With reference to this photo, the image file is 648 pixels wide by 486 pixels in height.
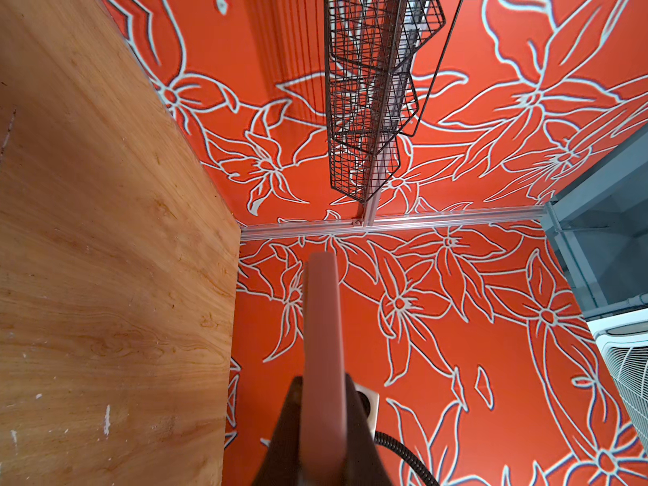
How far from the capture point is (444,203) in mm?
814

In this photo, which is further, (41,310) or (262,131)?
(262,131)

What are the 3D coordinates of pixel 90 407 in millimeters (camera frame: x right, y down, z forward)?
(-237, 155, 274)

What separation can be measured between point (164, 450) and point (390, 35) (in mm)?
637

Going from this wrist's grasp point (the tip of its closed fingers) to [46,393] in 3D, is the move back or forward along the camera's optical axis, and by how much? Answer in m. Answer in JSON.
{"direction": "forward", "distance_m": 0.137}

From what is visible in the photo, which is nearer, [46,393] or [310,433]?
[310,433]

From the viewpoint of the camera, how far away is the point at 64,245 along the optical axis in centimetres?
25.3

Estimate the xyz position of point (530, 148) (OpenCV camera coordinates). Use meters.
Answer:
(0.467, -0.201, 0.627)

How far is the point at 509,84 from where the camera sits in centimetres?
47.9

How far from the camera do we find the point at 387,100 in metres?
0.465

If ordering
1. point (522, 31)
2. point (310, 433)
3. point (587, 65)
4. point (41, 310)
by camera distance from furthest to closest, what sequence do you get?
point (587, 65)
point (522, 31)
point (41, 310)
point (310, 433)

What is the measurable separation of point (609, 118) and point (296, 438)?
0.813m

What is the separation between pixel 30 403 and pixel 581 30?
2.543 ft

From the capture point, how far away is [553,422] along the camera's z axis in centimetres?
66.5

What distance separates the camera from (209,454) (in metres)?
0.528

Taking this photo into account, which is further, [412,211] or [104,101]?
[412,211]

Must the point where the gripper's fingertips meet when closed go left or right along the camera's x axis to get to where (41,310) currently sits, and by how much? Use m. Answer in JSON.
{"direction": "left", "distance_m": 0.241}

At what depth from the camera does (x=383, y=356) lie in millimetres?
734

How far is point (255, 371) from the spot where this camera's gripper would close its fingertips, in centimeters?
71.3

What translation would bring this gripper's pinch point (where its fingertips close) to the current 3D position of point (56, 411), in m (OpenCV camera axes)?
(-0.235, 0.092, 0.144)

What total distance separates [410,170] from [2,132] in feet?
2.185

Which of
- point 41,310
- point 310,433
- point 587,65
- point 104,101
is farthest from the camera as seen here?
point 587,65

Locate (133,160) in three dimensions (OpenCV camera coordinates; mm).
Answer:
(-255, -104, 352)

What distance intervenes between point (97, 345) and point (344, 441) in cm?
33.2

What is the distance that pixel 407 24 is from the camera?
0.357 metres

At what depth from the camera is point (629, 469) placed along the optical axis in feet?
2.060

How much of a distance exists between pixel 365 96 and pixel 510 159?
41.4cm
